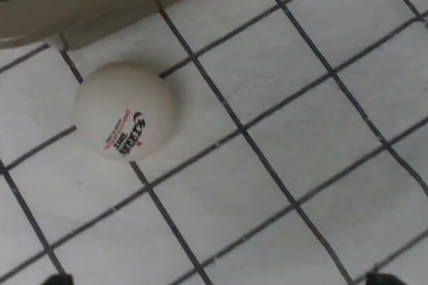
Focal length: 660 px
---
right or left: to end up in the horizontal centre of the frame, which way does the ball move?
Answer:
right
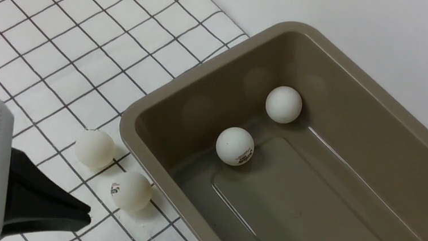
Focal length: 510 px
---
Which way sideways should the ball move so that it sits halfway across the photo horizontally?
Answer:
left
